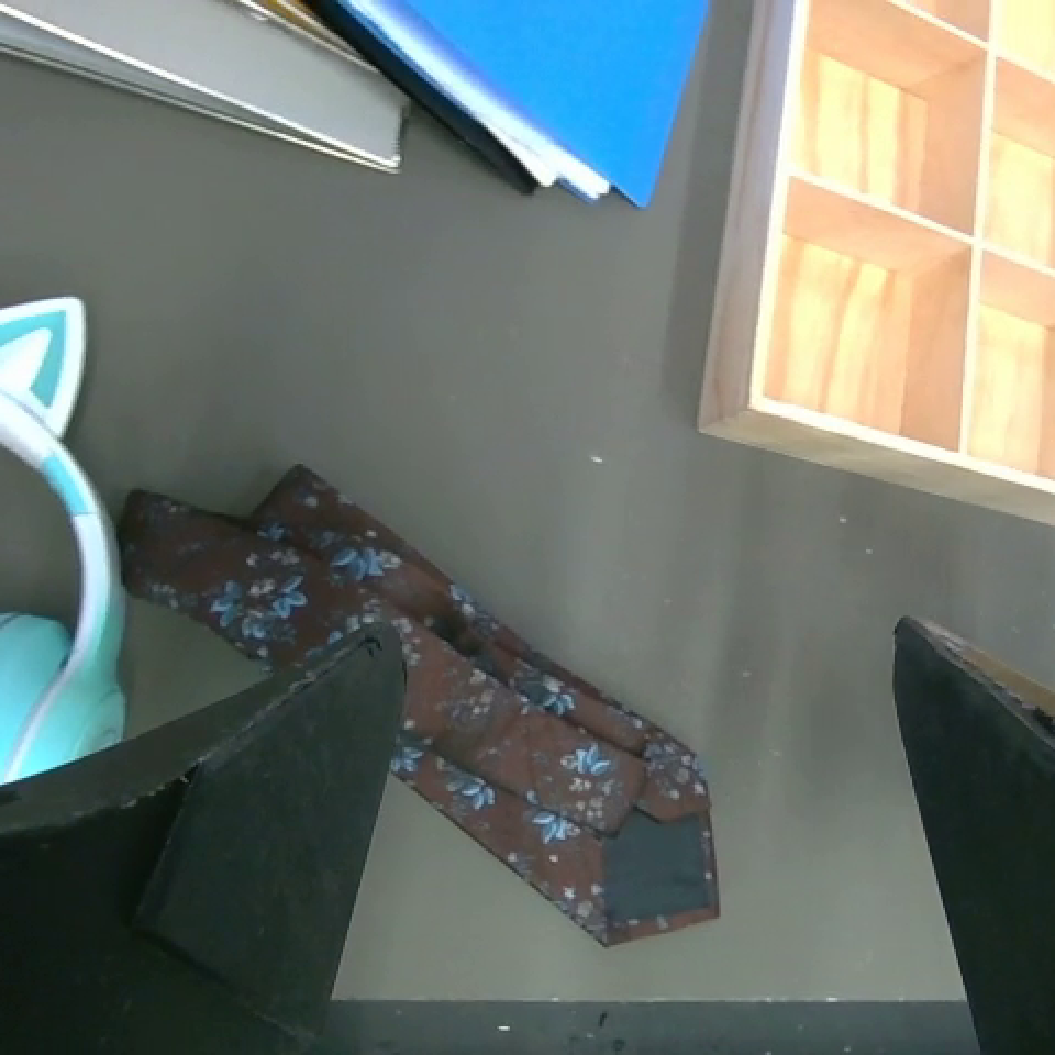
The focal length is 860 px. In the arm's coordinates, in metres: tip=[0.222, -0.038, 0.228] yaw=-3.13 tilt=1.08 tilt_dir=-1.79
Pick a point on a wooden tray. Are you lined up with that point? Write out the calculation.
Wooden tray: pixel (1027, 280)
Going straight down, the gripper lands at: (462, 654)
Offset right in the image: about 0.282 m
Offset up in the image: about 0.192 m
Image right, in the arm's axes = (cos(yaw), sin(yaw)) = (cos(-3.13), sin(-3.13)) = (-1.000, -0.012)
Image up, in the arm's axes = (-sin(yaw), cos(yaw)) = (0.012, -1.000)
Move = offset right * image right + offset up * image up = 0.282 * (-1.000, -0.012) + 0.192 * (0.012, -1.000) = (-0.280, -0.195) m
Goal = tip + move = (0.222, -0.038) + (-0.280, -0.195) = (-0.058, -0.233) m
Distance to move = sqrt((-0.280)^2 + (-0.195)^2) = 0.341 m
Lined up (within 0.02 m)? 0.341 >= 0.02, so no
